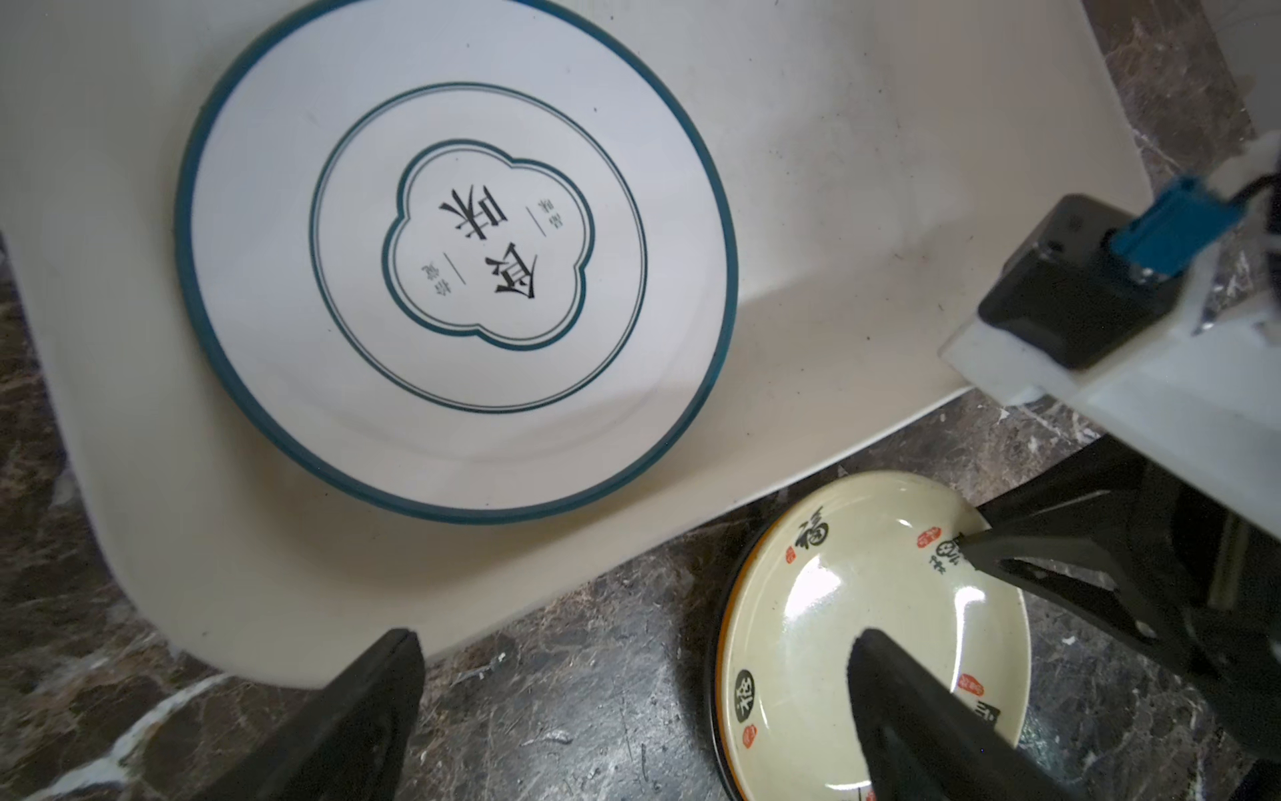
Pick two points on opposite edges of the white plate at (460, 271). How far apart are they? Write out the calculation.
Actual span ~ 17.7 cm
Edges: (179, 260), (734, 260)
Span in pixels = 734 - 179 = 555 px
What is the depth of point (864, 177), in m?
0.247
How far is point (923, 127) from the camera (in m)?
0.258
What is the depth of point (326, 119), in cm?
14.9
